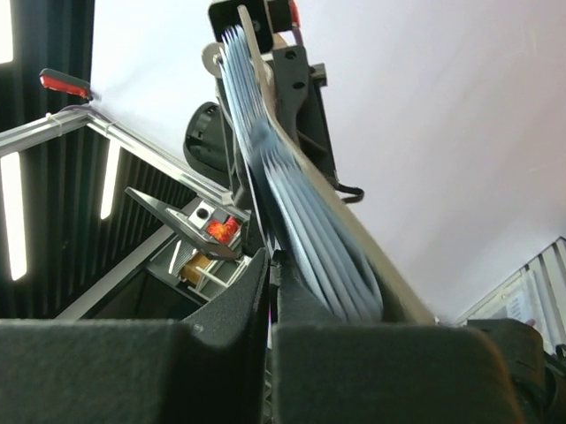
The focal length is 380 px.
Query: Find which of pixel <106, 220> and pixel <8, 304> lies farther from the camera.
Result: Pixel <106, 220>
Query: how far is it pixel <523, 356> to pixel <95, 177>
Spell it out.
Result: Three hundred fifty-seven centimetres
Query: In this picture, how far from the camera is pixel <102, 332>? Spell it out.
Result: Three centimetres
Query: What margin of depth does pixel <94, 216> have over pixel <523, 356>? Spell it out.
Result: Three hundred twenty-eight centimetres
